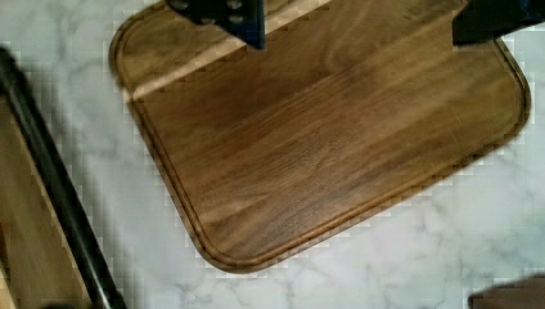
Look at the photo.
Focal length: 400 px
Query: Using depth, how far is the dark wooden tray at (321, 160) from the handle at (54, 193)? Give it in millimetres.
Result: 249
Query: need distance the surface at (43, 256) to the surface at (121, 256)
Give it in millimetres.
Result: 79
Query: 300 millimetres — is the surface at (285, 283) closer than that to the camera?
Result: Nope.
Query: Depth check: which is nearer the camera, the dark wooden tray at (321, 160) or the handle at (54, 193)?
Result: handle
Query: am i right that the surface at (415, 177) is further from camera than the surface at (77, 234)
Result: Yep.
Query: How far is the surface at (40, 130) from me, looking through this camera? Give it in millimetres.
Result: 352
